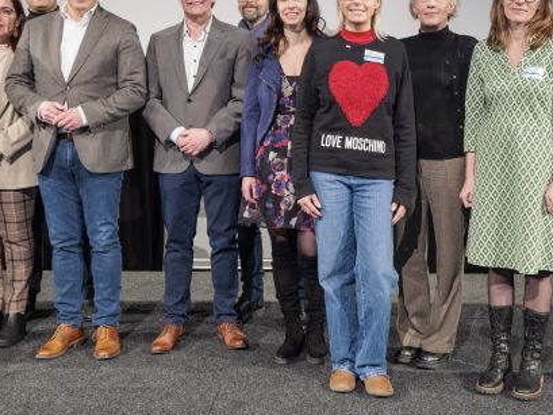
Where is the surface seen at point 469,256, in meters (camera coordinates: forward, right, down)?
(2.57, 0.73, 0.18)

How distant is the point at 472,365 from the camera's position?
2.89 m

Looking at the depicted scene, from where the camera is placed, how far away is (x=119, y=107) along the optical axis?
9.45 ft

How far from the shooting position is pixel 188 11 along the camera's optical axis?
9.54ft

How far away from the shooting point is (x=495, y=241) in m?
2.51

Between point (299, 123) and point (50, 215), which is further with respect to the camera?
point (50, 215)

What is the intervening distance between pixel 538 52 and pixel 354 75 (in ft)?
2.20

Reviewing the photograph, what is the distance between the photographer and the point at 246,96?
2.80m

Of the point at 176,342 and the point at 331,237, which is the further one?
the point at 176,342

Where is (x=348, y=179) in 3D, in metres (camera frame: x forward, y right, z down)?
(2.48, 0.26, -0.10)

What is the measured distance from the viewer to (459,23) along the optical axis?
4242 mm

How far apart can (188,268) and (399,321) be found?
3.10 ft

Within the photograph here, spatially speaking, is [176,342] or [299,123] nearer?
[299,123]

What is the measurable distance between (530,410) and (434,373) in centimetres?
45

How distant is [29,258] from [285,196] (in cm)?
134

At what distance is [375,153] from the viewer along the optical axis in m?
2.44

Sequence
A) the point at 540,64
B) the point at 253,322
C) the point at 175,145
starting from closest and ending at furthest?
the point at 540,64, the point at 175,145, the point at 253,322

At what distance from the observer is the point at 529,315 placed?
2.58 metres

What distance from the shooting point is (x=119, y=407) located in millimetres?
2552

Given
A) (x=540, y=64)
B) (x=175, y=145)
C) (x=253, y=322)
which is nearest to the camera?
(x=540, y=64)

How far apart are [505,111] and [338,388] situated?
118 centimetres

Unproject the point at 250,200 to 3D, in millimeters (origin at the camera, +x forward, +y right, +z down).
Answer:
(2804, -96, -31)

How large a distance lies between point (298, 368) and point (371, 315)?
1.56ft
